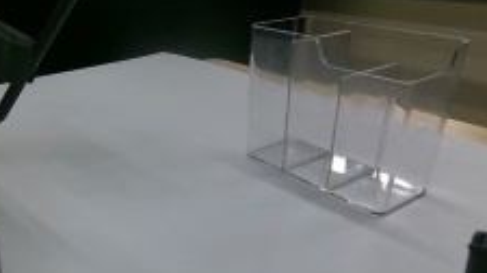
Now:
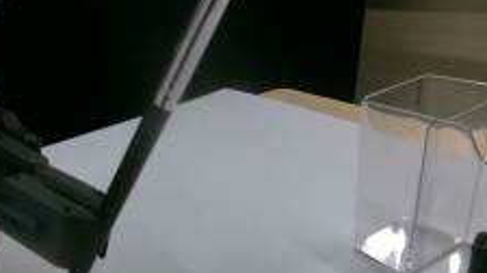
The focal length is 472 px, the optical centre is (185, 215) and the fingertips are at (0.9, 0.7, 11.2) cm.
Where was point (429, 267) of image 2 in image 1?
[300, 166]
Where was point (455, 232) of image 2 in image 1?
[323, 146]
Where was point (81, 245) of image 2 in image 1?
[20, 66]
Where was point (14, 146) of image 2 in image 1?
out of view
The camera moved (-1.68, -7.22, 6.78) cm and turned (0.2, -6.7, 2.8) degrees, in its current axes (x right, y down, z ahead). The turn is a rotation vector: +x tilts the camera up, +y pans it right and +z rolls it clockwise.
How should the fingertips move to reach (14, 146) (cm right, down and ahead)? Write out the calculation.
Match in image 1: out of view, so can't triangulate
Estimated depth ≈ 19.6 cm
Right of the camera = (x - centre x) * depth / focal length = (14 - 185) * 19.6 / 472 = -7.1 cm
Down from the camera = (y - centre y) * depth / focal length = (146 - 215) * 19.6 / 472 = -2.9 cm
From the fingertips = (right, down, depth) - fingertips = (-7.1, -2.9, 19.6) - (0.9, 0.7, 11.2) = (-8.0, -3.6, 8.4) cm
Between the fingers? no
